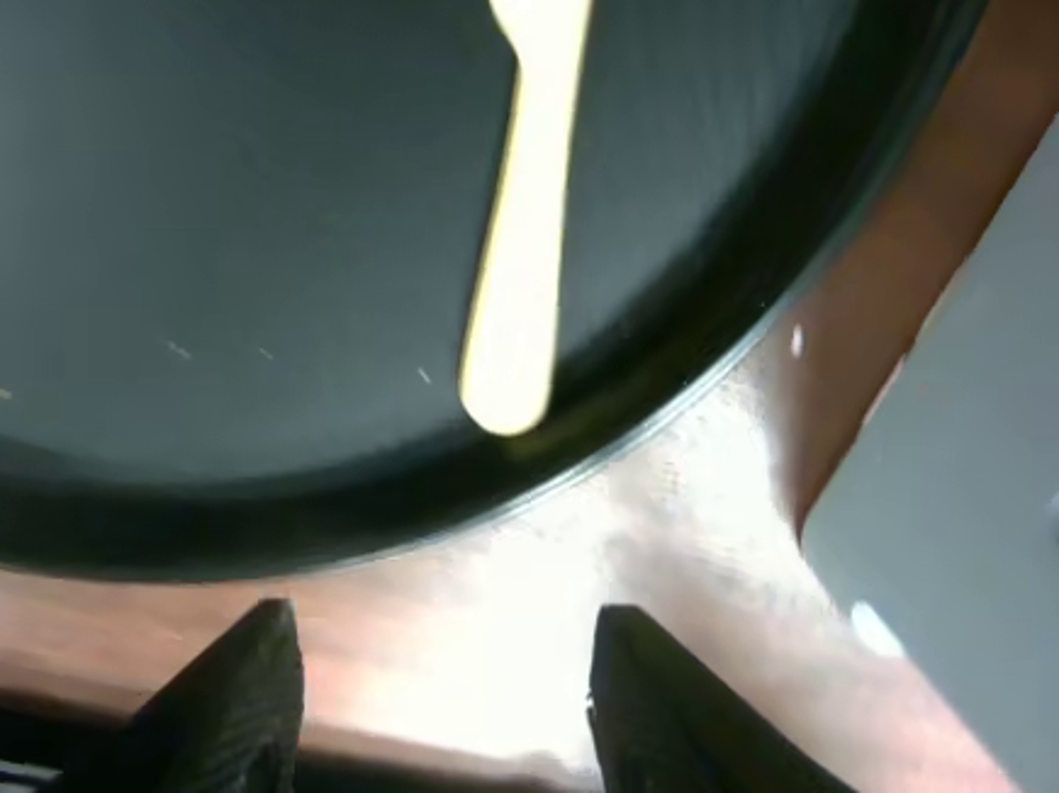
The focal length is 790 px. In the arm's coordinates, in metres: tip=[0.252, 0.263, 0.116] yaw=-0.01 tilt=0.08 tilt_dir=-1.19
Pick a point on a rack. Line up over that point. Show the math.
Rack: at (1038, 477)
Going straight down, the gripper lands at: (433, 252)
Gap right in the picture ≈ 0.128 m
Gap up in the picture ≈ -0.028 m
Picture right, in the arm's axes = (cos(yaw), sin(yaw)) = (cos(-0.01), sin(-0.01)) = (1.000, -0.010)
Picture up, in the arm's axes = (-sin(yaw), cos(yaw)) = (0.010, 1.000)
Move = gap right × picture right + gap up × picture up = 0.128 × (1.000, -0.010) + (-0.028) × (0.010, 1.000) = (0.128, -0.029) m
Target = tip + move = (0.252, 0.263) + (0.128, -0.029) = (0.380, 0.234) m
Length of the move = √(0.128² + (-0.029)²) = 0.131 m
Lined up before moving (within 0.02 m)? 0.131 ≥ 0.02, so no
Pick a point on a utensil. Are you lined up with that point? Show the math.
Utensil: at (524, 186)
Going straight down, the gripper lands at: (433, 252)
Gap right in the picture ≈ 0.022 m
Gap up in the picture ≈ 0.018 m
Picture right, in the arm's axes = (cos(yaw), sin(yaw)) = (cos(-0.01), sin(-0.01)) = (1.000, -0.010)
Picture up, in the arm's axes = (-sin(yaw), cos(yaw)) = (0.010, 1.000)
Move = gap right × picture right + gap up × picture up = 0.022 × (1.000, -0.010) + 0.018 × (0.010, 1.000) = (0.022, 0.018) m
Target = tip + move = (0.252, 0.263) + (0.022, 0.018) = (0.274, 0.281) m
Length of the move = √(0.022² + 0.018²) = 0.028 m
Lined up (within 0.02 m)? 0.028 ≥ 0.02, so no
